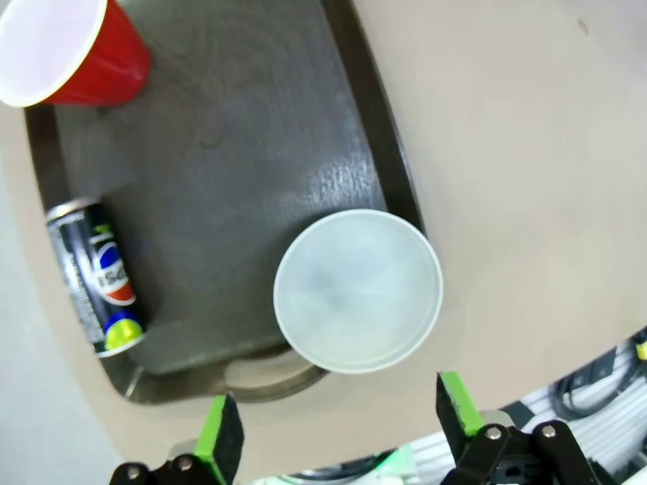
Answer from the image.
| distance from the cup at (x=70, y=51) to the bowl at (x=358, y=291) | 26 centimetres |
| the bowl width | 12 centimetres |
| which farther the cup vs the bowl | the bowl |
